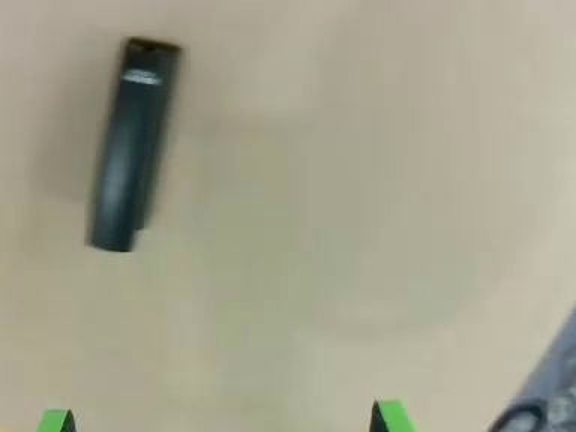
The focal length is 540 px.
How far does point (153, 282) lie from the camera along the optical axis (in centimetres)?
36.0

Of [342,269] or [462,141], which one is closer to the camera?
[462,141]

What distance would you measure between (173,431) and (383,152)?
28.2cm

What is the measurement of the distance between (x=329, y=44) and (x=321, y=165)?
7.5 cm

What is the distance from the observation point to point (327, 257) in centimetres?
36.5

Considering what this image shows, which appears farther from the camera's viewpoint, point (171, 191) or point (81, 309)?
point (81, 309)

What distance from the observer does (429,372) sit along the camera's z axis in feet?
1.39

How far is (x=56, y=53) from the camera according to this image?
28.9cm

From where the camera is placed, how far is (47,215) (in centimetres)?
33.0

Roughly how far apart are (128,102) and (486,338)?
0.32 m

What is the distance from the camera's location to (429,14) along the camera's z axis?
30.2 centimetres

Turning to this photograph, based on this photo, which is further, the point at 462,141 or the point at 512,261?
the point at 512,261

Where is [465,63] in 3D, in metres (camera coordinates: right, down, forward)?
(0.111, -0.094, 0.317)

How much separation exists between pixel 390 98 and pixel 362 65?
0.089ft

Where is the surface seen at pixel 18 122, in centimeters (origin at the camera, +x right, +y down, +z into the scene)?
(-16.3, -6.0, 30.3)

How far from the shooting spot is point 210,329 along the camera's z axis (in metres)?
0.38

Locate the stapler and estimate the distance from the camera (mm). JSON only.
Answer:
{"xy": [134, 141], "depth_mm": 272}

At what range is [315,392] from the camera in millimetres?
419
